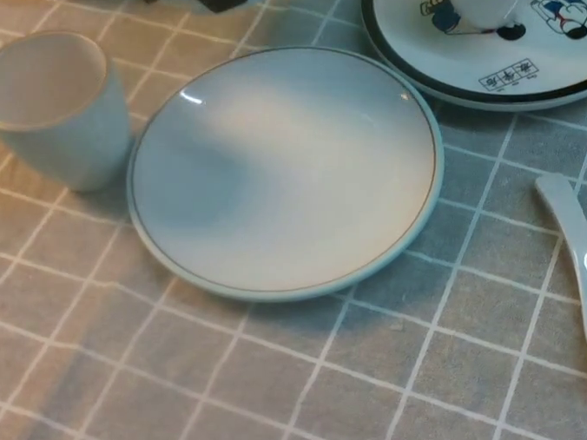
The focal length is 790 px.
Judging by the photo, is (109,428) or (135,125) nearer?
(109,428)

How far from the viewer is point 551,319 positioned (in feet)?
1.300

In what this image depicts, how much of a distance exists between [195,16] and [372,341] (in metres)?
0.278

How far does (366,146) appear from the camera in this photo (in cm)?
46.9

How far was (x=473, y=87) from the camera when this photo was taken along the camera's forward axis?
483mm

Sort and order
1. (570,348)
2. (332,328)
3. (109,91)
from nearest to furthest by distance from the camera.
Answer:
(570,348)
(332,328)
(109,91)

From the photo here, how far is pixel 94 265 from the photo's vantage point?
0.461 meters

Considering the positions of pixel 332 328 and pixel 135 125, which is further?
pixel 135 125

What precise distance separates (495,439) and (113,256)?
0.771ft

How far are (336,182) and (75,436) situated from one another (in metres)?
0.194

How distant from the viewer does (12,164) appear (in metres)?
0.512

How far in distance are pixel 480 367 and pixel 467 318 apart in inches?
1.11

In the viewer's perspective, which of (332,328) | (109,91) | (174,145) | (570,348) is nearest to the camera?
(570,348)

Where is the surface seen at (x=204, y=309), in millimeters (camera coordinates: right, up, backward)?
(-48, -49, -433)

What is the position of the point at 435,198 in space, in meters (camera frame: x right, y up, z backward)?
(0.078, 0.012, -0.429)

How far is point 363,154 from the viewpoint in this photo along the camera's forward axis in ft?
1.528

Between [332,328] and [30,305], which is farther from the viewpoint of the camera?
[30,305]

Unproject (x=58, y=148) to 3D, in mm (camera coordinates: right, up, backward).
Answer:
(-124, 37, -442)

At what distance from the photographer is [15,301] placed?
456mm

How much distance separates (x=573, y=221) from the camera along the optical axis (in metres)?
0.411

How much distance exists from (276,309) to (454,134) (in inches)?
6.04

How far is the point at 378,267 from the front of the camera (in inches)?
16.08

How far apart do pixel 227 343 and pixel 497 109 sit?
20.8 cm
